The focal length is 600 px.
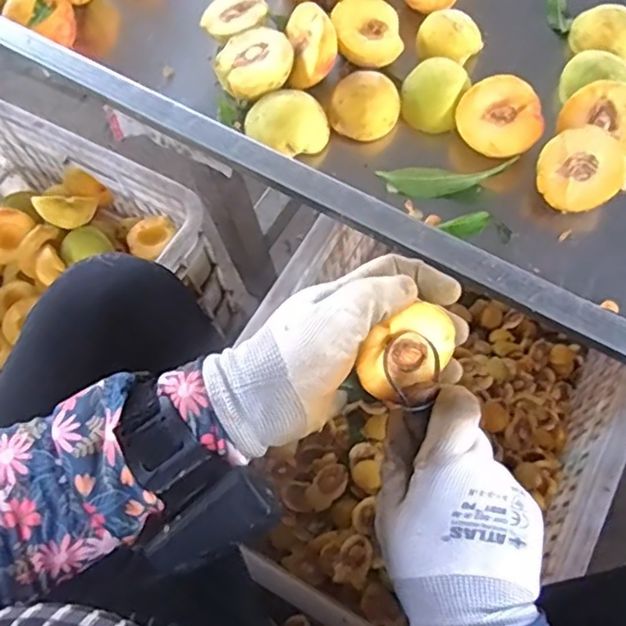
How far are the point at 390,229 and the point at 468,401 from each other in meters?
0.143

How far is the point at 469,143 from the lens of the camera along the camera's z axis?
471 millimetres

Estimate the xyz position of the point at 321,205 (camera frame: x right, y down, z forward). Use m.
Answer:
(0.006, -0.076, 0.428)

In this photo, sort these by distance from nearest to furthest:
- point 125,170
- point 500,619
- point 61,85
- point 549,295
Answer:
point 500,619, point 549,295, point 125,170, point 61,85

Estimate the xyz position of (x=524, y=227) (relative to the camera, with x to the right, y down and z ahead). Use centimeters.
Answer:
(16.5, -6.6, 46.1)

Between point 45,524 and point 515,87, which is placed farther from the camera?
point 515,87

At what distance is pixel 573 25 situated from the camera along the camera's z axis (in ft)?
1.708

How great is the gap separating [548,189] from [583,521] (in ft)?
0.897

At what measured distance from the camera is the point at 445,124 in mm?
484

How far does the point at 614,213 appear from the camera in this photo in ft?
1.501

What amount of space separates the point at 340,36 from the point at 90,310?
0.302 metres

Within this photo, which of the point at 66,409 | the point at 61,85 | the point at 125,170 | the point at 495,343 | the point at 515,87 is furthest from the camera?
the point at 61,85

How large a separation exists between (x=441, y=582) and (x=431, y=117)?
350 mm

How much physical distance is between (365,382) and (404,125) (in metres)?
0.266

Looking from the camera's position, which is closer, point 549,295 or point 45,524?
point 45,524

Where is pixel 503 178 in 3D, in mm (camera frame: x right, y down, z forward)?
(159, -112, 493)

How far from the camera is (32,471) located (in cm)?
30.4

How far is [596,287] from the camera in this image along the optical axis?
1.415 ft

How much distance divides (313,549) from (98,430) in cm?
29.5

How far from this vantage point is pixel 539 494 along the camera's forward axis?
0.600 m

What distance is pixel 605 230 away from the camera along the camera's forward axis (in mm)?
451

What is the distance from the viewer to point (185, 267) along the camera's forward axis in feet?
2.150

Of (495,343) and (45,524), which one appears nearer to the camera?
(45,524)
